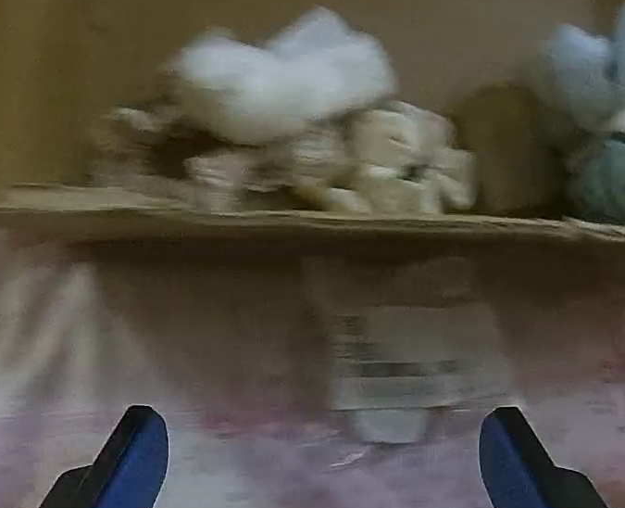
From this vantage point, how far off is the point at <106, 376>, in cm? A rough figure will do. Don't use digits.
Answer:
sixteen centimetres
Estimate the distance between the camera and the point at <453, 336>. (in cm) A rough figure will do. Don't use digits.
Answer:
seventeen centimetres
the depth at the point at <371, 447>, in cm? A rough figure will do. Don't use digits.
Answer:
sixteen centimetres
